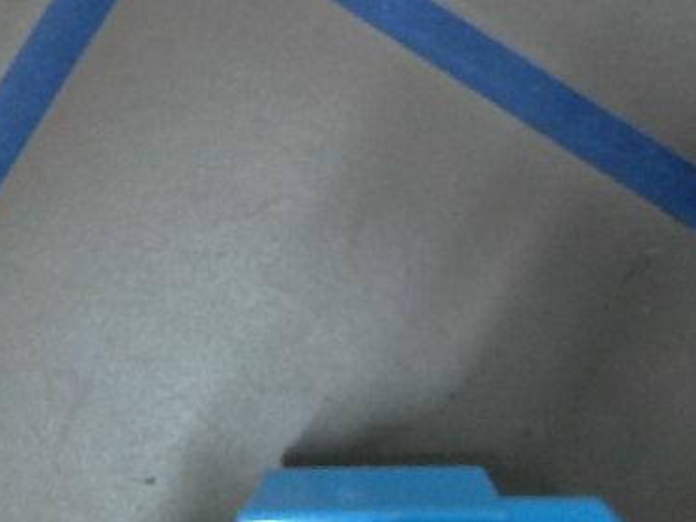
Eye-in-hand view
distance the spot at pixel 586,302 and the spot at pixel 463,292
Answer in inches. Roughly is fine. 1 in
Guess how far the spot at pixel 463,292 is from the lens. Answer in inches. Roughly is fine. 6 in
What's the camera depth reading for the spot at pixel 468,363? Answer in inches. Roughly is fine. 6 in
